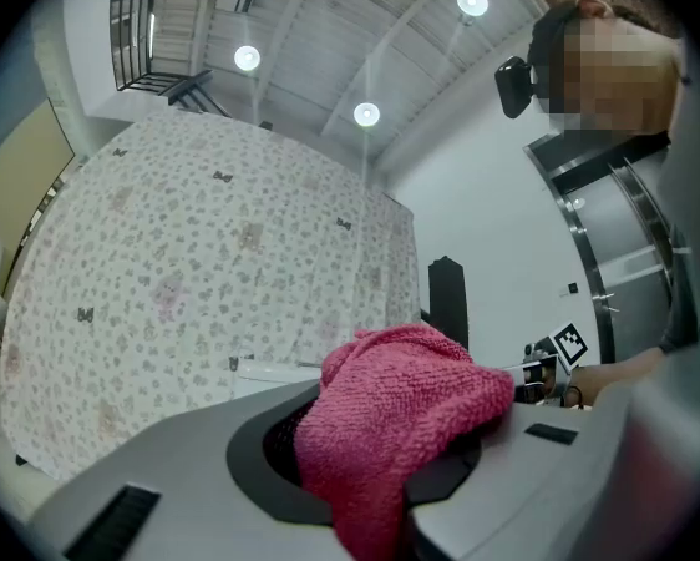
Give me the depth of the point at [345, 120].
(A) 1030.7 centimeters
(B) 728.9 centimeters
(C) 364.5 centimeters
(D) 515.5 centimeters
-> (C)
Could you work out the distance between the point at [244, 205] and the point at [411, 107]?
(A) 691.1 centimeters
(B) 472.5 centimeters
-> (B)
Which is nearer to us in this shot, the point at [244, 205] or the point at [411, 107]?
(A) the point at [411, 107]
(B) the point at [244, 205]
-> (B)
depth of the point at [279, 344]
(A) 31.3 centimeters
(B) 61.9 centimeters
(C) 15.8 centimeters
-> (B)
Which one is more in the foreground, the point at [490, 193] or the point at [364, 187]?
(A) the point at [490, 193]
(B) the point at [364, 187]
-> (B)
